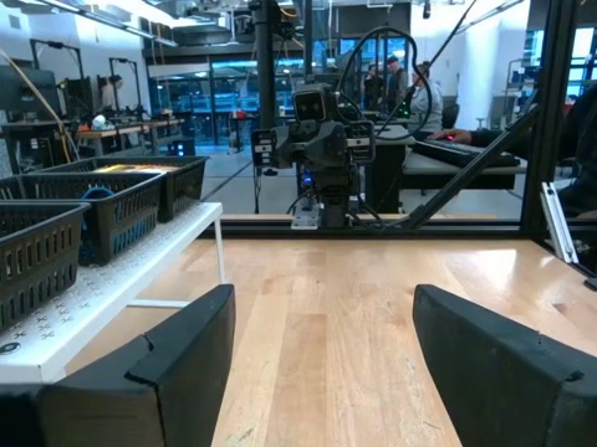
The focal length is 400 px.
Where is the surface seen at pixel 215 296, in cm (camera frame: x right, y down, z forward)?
(-2.0, 1.7, 9.6)

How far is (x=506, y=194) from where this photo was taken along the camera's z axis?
107.7 cm

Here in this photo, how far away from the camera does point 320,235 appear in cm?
76.2

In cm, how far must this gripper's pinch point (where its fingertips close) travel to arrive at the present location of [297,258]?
56.0

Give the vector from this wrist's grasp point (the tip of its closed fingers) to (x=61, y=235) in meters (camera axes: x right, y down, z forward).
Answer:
(-0.149, -0.013, 0.125)

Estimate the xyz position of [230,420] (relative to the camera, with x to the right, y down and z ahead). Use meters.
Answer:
(-0.056, 0.163, 0.328)

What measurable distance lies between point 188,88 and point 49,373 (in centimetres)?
500.8

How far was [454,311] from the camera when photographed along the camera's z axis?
8.7cm

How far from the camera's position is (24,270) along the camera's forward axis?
21.0cm

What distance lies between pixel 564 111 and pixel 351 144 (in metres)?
0.387

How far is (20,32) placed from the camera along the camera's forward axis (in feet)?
14.356

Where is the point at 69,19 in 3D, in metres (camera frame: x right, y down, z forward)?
(-2.655, -2.364, 4.569)

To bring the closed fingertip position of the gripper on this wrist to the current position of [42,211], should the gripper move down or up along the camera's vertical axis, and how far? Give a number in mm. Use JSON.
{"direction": "up", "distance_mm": 28}

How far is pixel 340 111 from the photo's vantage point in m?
0.613

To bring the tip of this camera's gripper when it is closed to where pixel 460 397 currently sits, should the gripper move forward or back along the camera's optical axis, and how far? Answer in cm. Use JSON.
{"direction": "back", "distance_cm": 2.5}

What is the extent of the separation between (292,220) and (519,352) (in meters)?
0.742

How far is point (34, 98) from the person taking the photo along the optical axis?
385.2cm

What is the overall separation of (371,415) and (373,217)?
0.532 meters

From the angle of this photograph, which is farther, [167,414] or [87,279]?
[87,279]

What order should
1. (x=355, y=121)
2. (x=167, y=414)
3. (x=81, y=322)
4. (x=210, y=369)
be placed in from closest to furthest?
1. (x=167, y=414)
2. (x=210, y=369)
3. (x=81, y=322)
4. (x=355, y=121)

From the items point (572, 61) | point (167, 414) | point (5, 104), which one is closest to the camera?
point (167, 414)

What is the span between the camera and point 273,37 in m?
1.180

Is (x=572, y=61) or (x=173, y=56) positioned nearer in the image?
(x=572, y=61)

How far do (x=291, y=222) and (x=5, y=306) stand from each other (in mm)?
630

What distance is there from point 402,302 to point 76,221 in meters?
0.399

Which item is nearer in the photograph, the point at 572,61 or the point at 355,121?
the point at 355,121

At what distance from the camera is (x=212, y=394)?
8.4 centimetres
